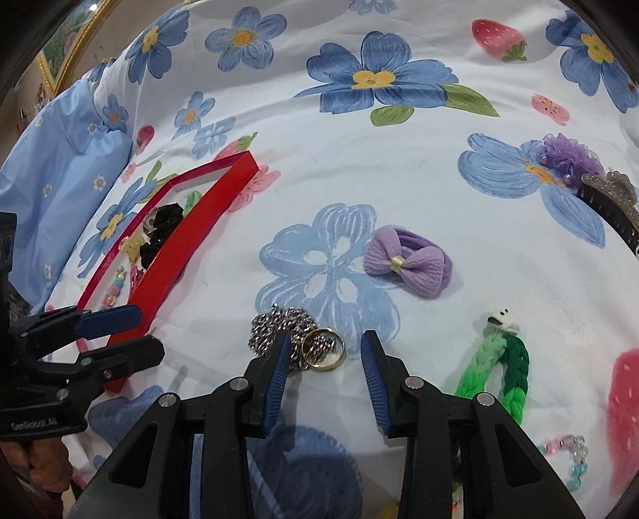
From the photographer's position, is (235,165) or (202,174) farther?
(202,174)

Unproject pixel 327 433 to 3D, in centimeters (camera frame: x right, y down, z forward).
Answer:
(0.1, 6.7, 8.8)

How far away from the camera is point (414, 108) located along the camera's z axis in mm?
248

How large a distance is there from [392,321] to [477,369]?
0.051 meters

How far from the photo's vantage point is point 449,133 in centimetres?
20.6

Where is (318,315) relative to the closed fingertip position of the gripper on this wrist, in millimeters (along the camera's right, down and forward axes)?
(-5, -12, 11)

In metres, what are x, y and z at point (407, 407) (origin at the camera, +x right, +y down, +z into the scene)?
(0.028, 0.044, 0.070)

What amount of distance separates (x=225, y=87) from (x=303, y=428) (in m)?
0.610

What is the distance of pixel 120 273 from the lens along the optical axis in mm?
248

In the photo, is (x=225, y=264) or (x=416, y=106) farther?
(x=416, y=106)

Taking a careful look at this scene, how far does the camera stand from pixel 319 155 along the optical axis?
0.233 metres

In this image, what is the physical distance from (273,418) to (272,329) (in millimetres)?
72

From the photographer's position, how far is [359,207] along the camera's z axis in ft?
0.572

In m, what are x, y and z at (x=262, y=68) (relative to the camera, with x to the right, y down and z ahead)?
(-0.126, -0.420, 0.359)

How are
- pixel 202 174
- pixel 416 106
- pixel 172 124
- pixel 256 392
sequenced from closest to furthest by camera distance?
1. pixel 256 392
2. pixel 416 106
3. pixel 202 174
4. pixel 172 124

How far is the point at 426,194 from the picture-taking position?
0.531 ft

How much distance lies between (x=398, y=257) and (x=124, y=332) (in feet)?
0.682

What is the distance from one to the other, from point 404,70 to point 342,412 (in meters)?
0.478

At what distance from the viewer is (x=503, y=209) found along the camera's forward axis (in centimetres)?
13.3

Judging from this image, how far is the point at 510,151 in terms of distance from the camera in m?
0.173

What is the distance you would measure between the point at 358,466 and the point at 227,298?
0.135 metres

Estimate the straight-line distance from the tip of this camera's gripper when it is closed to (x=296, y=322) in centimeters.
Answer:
2.3

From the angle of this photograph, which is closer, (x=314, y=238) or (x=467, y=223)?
(x=467, y=223)

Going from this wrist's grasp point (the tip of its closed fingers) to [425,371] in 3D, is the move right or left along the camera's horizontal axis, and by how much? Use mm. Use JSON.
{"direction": "right", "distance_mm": 47}

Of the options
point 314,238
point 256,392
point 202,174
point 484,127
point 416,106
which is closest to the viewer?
point 256,392

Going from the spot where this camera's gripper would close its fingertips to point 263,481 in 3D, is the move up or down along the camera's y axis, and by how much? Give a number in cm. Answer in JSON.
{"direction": "down", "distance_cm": 5.7}

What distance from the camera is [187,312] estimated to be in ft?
0.551
